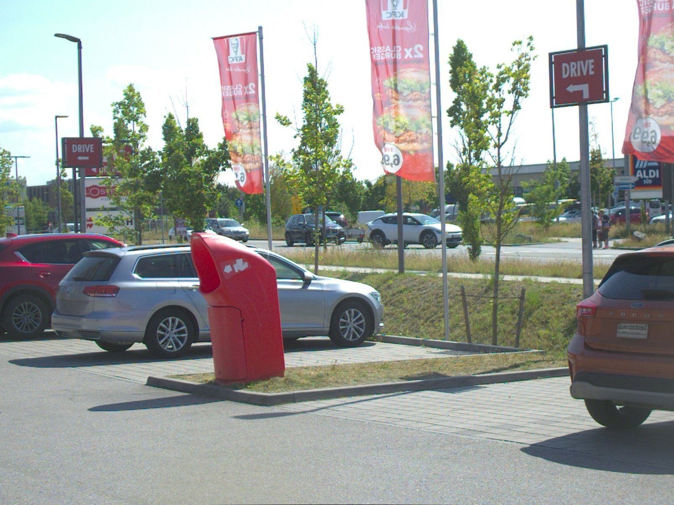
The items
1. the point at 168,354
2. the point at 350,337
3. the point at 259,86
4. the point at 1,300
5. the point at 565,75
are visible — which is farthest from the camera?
the point at 259,86

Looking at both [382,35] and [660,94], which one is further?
[382,35]

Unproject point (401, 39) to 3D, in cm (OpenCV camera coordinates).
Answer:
(130, -427, 2912)

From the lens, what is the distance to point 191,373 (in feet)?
54.7

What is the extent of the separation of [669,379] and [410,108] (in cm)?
1954

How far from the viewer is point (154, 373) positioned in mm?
16870

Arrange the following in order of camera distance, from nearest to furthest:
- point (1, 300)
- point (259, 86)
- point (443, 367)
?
point (443, 367) → point (1, 300) → point (259, 86)

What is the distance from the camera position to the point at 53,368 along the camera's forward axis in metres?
17.5

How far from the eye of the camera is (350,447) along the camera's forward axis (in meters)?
10.6

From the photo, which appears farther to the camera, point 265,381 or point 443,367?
point 443,367

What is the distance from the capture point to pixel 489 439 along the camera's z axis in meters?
11.0

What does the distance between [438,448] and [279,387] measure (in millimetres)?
3808

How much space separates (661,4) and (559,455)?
47.9ft

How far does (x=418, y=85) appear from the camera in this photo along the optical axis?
29.0 metres

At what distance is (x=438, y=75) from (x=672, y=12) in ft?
22.1

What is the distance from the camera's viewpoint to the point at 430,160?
95.3ft

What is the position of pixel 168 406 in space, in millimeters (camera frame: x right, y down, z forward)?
(-1567, 1424, 13419)

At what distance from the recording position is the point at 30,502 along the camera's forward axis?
8.53 metres

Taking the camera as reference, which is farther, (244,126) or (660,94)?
(244,126)

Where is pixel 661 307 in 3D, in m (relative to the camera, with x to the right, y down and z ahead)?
(2.27, 0.38, 10.09)

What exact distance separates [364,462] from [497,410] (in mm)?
3147

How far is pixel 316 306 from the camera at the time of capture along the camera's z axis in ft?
63.9

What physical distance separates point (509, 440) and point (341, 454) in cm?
140
